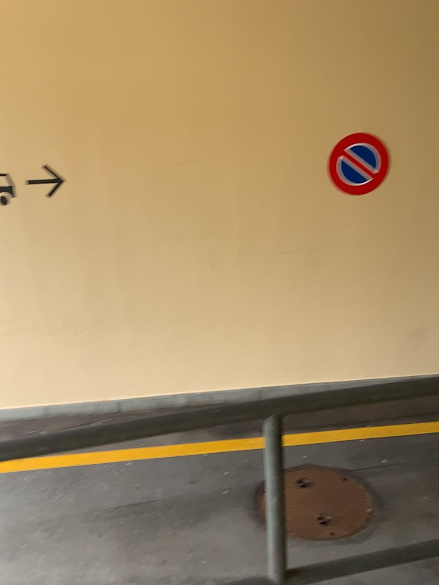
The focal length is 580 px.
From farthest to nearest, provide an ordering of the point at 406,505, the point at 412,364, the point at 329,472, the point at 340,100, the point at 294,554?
1. the point at 412,364
2. the point at 340,100
3. the point at 329,472
4. the point at 406,505
5. the point at 294,554

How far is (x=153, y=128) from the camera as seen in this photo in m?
4.57

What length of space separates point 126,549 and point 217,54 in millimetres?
3523

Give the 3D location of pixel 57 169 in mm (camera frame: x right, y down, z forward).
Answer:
(-1294, -982, 4636)

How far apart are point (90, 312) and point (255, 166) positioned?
6.09ft

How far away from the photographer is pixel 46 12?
430cm

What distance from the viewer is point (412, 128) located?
15.2ft

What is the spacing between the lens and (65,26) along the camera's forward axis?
433cm

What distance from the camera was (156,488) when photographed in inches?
163

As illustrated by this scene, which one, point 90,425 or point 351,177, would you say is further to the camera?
point 351,177

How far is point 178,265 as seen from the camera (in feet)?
16.1

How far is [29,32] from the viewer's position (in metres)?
4.33

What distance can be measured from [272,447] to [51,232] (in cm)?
384

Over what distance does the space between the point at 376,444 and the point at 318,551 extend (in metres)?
1.27

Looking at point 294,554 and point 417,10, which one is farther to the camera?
point 417,10

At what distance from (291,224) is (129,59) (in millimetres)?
1826

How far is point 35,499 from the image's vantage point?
408 cm

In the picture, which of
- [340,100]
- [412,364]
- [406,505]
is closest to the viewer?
[406,505]

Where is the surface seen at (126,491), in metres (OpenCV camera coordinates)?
(-0.65, 1.39, 4.13)

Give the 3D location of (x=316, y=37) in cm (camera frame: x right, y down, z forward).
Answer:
(74, -196, 442)

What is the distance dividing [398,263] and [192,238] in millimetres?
1767

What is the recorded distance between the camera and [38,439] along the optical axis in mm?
1175
